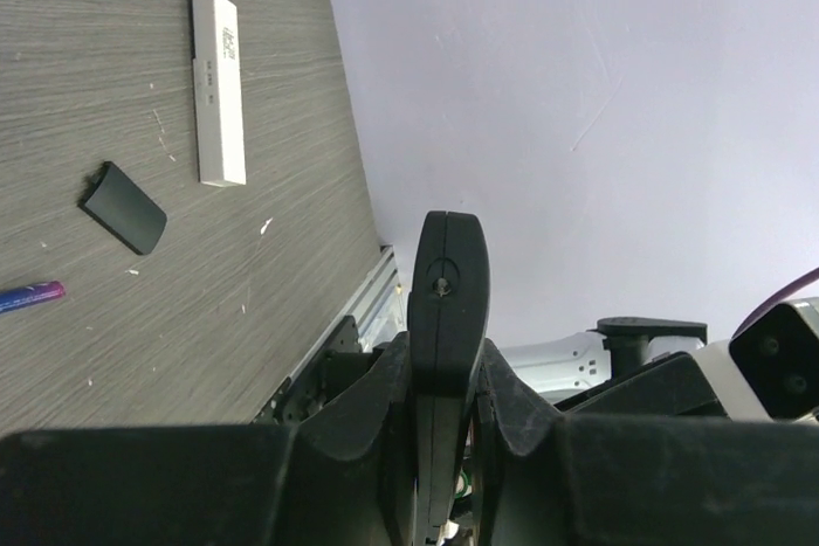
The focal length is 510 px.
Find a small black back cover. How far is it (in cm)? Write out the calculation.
Location: (117, 204)
Edge pixels: (95, 184), (159, 237)
Span in the image = √((159 − 95)² + (237 − 184)²) = 83 px
True span ≈ 5.5 cm
Depth = focal length × true span / span in the image = 510 × 5.5 / 83 = 33.8 cm
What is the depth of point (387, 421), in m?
0.08
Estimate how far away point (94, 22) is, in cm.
32.2
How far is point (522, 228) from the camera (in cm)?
79.3
